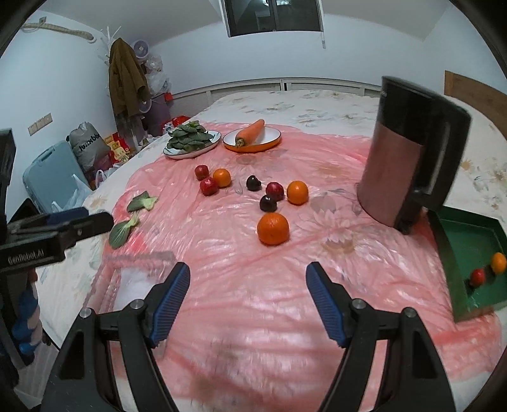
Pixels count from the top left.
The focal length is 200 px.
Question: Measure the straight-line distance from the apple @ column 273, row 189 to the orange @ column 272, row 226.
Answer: Approx. 3.9 in

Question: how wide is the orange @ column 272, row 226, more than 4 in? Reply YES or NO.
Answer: NO

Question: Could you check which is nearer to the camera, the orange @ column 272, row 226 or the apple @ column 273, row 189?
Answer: The orange

